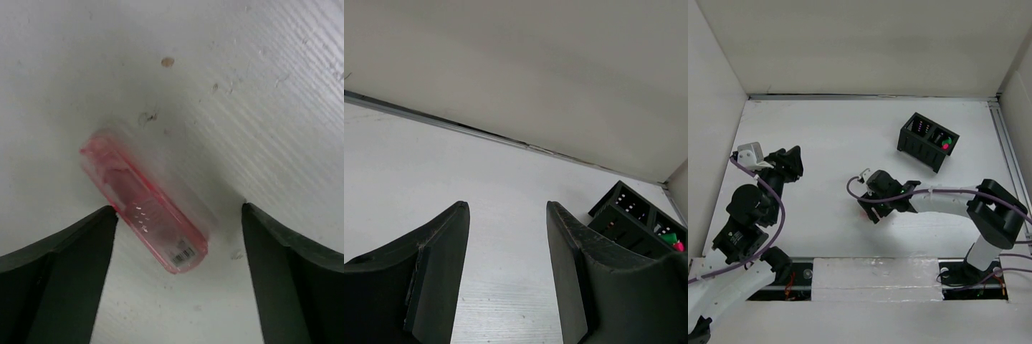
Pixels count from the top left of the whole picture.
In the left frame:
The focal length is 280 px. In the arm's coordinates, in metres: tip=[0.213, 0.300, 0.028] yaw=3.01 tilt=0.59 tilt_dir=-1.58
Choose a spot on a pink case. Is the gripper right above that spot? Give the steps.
Pink case: at (140, 204)
Where the gripper would land: (178, 210)
Offset right in the picture ≈ -0.019 m
Offset up in the picture ≈ 0.006 m
Picture right, in the arm's axes = (cos(yaw), sin(yaw)) = (cos(3.01), sin(3.01)) = (-0.991, 0.131)
Picture up, in the arm's axes = (-sin(yaw), cos(yaw)) = (-0.131, -0.991)
Move = offset right * picture right + offset up * picture up = -0.019 * (-0.991, 0.131) + 0.006 * (-0.131, -0.991) = (0.018, -0.008) m
New position = tip + move = (0.213, 0.300) + (0.018, -0.008) = (0.231, 0.292) m
Length of the move = sqrt(0.018^2 + (-0.008)^2) = 0.01970 m
Lined up (within 0.02 m)? 0.01970 < 0.02, so yes
